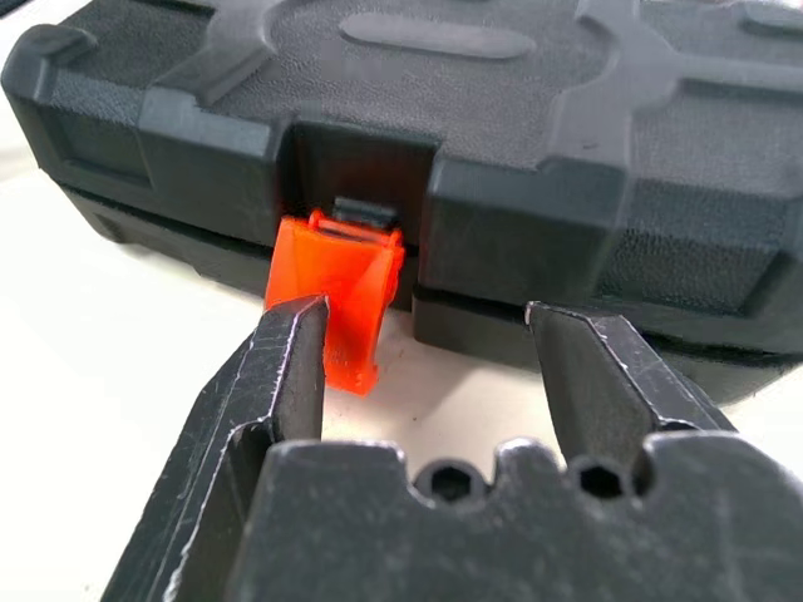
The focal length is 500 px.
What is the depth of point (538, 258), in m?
0.098
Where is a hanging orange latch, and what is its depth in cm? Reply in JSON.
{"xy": [340, 295], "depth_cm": 11.3}
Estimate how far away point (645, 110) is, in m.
0.105
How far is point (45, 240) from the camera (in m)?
0.176
